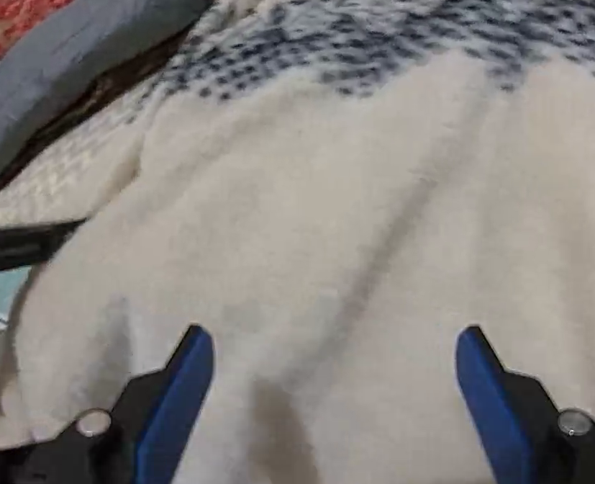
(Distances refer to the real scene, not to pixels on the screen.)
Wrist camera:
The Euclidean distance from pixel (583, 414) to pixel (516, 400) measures 1.5 cm.
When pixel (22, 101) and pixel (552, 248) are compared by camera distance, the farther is pixel (22, 101).
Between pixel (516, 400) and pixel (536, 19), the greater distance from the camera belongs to pixel (536, 19).
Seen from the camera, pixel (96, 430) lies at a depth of 7.5 cm.
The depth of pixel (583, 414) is 7.1 cm.
